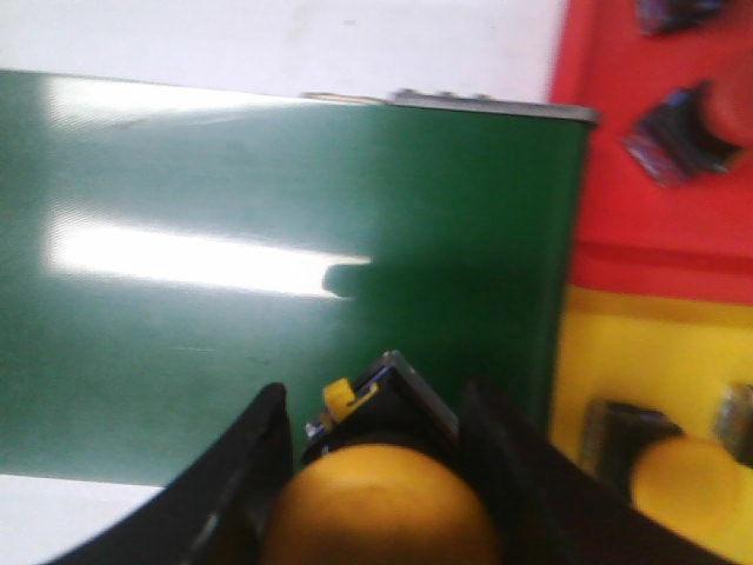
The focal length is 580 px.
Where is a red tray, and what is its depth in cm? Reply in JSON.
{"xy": [614, 203], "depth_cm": 28.0}
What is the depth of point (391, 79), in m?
0.287
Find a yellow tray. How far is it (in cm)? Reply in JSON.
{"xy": [625, 353], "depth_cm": 27.9}
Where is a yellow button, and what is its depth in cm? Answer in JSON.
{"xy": [379, 506], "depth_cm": 8.3}
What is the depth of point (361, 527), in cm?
8.2
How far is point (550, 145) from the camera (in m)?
0.214
